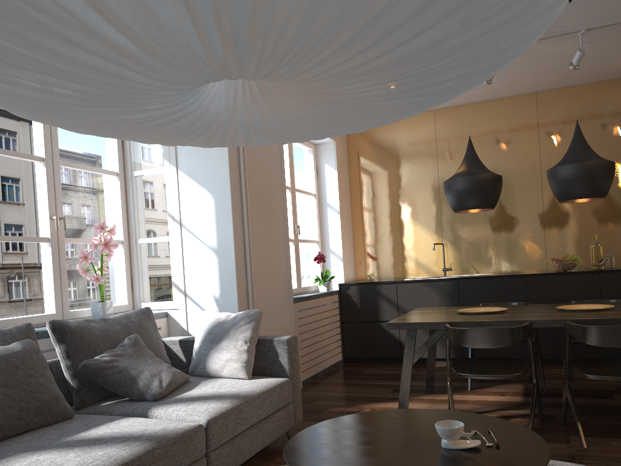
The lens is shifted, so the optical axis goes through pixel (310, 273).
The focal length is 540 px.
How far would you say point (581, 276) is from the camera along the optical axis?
4962 mm

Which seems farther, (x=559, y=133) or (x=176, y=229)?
(x=559, y=133)

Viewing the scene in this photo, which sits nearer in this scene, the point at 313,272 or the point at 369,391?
the point at 369,391

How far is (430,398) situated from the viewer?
417 cm

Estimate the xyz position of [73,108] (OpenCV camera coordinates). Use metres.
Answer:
(-0.52, -0.36, 1.17)

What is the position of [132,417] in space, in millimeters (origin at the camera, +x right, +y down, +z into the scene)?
(-831, 674, 2504)

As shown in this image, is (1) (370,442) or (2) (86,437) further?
(2) (86,437)

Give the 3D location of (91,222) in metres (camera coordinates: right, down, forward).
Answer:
(-22.50, -5.23, 55.04)

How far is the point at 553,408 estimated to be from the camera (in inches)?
146

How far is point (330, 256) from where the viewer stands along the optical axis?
6138 mm

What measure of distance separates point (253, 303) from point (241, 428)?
4.79ft

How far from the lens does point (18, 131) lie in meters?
46.7

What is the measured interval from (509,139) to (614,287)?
193 centimetres

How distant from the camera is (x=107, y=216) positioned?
23.2m

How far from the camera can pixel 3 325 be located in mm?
3202

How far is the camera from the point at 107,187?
23.2m

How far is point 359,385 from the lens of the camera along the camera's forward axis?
4.79m

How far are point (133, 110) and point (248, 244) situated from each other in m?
2.82

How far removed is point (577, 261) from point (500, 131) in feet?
5.45

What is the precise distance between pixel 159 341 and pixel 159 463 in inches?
56.0

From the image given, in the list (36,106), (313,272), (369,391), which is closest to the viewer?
(36,106)

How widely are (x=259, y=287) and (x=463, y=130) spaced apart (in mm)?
3250

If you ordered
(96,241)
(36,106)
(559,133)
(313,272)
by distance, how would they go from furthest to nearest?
1. (313,272)
2. (559,133)
3. (96,241)
4. (36,106)
